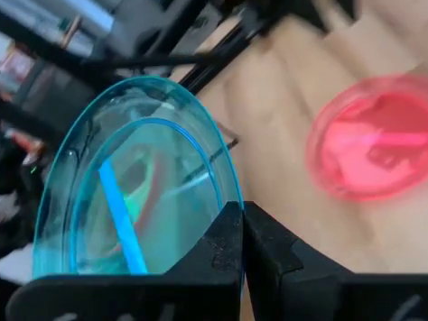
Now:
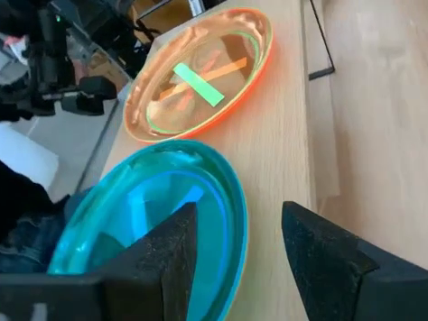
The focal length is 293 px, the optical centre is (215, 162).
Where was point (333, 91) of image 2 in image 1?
[239, 157]
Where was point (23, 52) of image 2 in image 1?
[14, 201]
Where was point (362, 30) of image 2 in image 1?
[249, 103]
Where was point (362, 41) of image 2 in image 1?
[250, 112]
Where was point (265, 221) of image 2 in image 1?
hidden
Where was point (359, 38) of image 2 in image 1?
[248, 111]
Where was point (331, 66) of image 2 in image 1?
[235, 137]
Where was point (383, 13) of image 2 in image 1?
[259, 88]
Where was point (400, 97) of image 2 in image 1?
[277, 153]
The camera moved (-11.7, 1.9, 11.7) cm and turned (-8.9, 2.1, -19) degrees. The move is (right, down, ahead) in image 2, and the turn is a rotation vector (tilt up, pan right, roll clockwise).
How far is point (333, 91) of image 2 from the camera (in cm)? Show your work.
In image 1: (239, 157)
Lens distortion: small
With the camera's turn undone = (239, 157) rotated by (8.9, -2.1, 19) degrees = (236, 118)
Parallax in x = 236 - 333 = -97 px
Pixels from centre = 236 - 215 = 21 px
Depth = (focal length × move right - pixels from centre × move ahead) / parallax = (293 × (-11.7) - 21 × 11.7) / (-97) = (-3428.1 - 245.7) / (-97) = -3673.8 / (-97) = 37.9 cm
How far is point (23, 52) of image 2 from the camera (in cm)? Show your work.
In image 1: (14, 201)
Lens distortion: small
With the camera's turn undone = (14, 201) rotated by (8.9, -2.1, 19) degrees = (2, 85)
Parallax in y = 85 - 52 = 33 px
Pixels from centre = 85 - 162 = -77 px
Depth = (focal length × move down - pixels from centre × move ahead) / parallax = (293 × 1.9 - (-77) × 11.7) / 33 = (556.7 - (-900.9)) / 33 = 1457.6 / 33 = 44.2 cm
